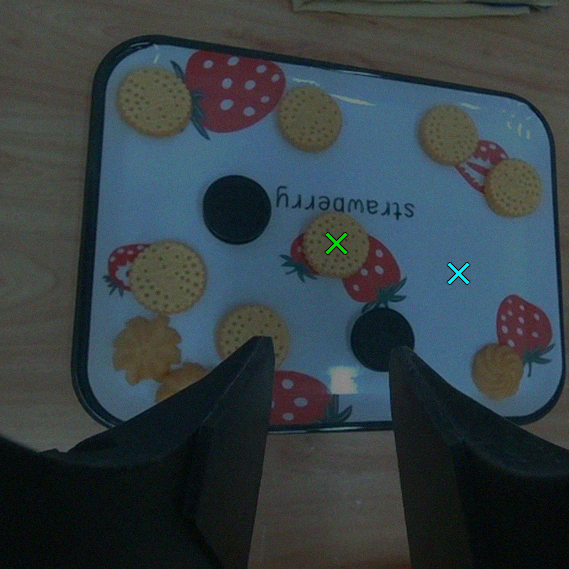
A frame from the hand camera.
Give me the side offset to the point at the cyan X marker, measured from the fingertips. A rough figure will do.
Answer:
10 cm to the right
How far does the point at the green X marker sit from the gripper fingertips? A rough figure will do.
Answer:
22 cm
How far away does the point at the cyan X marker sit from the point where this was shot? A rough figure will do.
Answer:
40 cm
